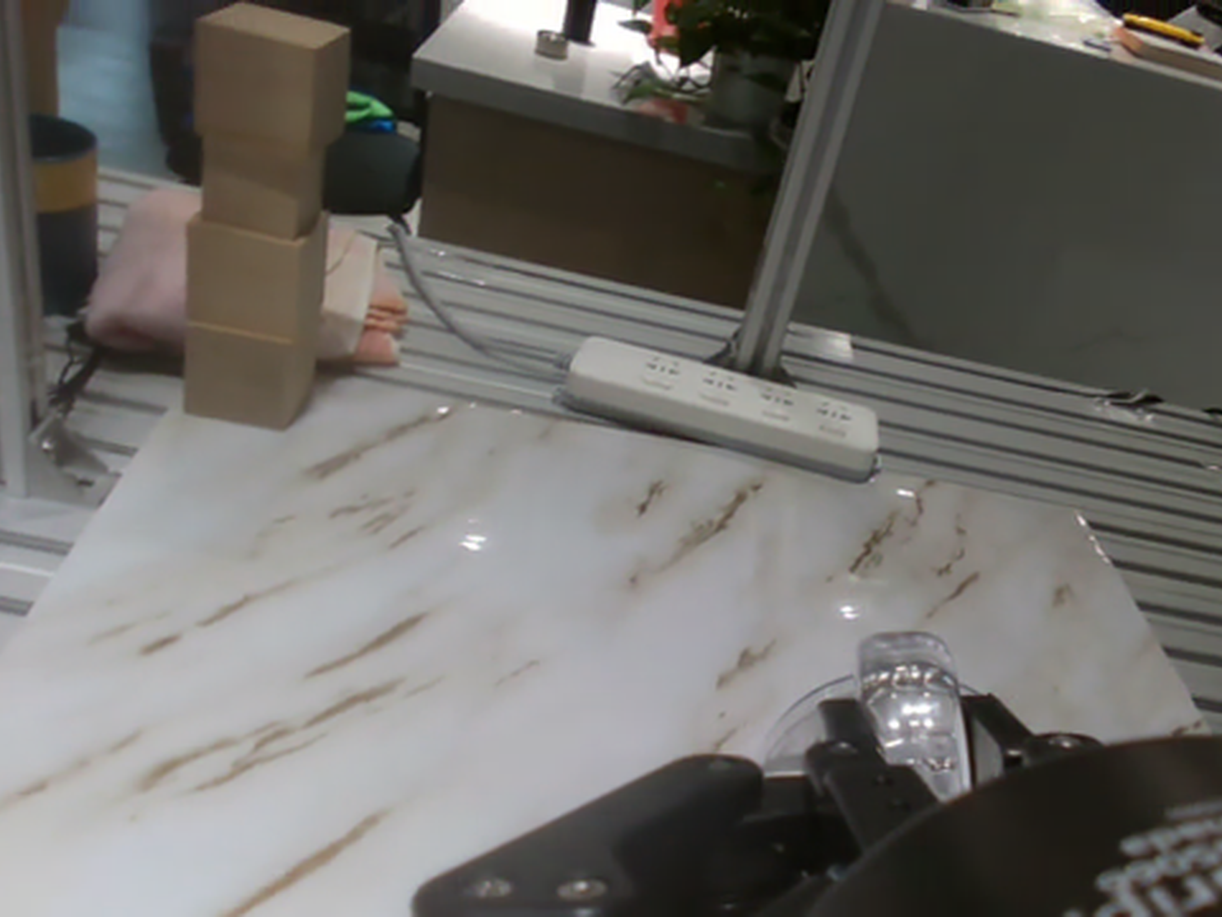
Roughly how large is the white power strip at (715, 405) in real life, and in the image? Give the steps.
Physical size ≈ 21.6 cm
Edge pixels: (572, 369), (875, 446)
Apparent size = √((875 − 572)² + (446 − 369)²) = 313 px
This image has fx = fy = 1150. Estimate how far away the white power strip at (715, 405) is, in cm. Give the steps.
Distance from the camera = focal length × physical size / apparent size = 1150 × 21.6 / 313 = 79.4 cm
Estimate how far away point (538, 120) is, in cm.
220.4
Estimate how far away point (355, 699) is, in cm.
52.1
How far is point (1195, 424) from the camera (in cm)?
103.7
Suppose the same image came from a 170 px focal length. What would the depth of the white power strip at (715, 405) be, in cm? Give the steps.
Distance from the camera = focal length × physical size / apparent size = 170 × 21.6 / 313 = 11.7 cm
